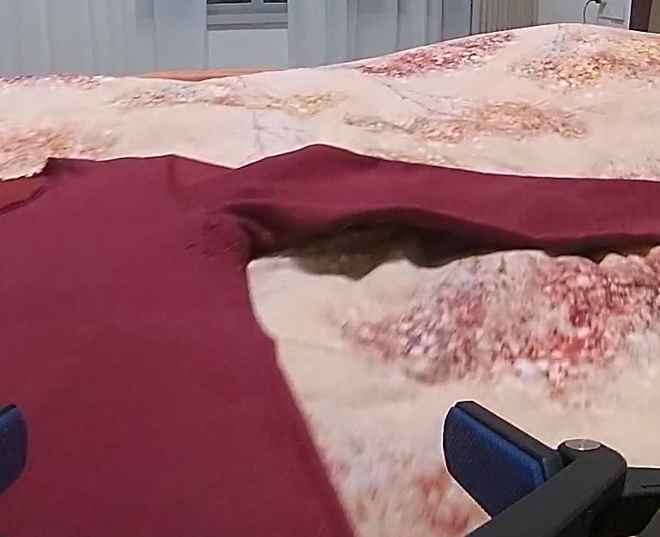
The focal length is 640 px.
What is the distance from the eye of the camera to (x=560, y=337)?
0.317 m

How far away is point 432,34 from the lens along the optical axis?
2.801 meters

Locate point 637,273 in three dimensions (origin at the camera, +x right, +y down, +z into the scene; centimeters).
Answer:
(19.2, 0.4, 37.0)

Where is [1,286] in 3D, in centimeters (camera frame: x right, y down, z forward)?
(-18.5, 1.1, 33.2)

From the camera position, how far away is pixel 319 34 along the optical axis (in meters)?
2.706

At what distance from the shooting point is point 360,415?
0.261 metres

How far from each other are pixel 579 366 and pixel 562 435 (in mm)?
56

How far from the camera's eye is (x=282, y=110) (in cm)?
71.8

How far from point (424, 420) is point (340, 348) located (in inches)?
2.55

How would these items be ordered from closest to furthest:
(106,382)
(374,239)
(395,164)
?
(106,382), (374,239), (395,164)

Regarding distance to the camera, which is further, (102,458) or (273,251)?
(273,251)

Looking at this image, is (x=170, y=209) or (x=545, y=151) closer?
(x=170, y=209)

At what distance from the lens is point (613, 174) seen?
1.685ft

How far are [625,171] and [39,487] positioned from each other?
505 millimetres

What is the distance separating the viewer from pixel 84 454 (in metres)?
0.210

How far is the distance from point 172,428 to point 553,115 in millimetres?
642

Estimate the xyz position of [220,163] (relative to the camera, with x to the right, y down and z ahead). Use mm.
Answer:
(-96, -93, 560)

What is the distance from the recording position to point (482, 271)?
0.378 meters

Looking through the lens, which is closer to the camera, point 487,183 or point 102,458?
point 102,458

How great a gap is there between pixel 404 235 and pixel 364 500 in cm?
24.3

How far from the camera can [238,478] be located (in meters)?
0.207

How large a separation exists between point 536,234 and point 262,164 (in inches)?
8.25

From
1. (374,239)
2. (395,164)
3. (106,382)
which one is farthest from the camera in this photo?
(395,164)
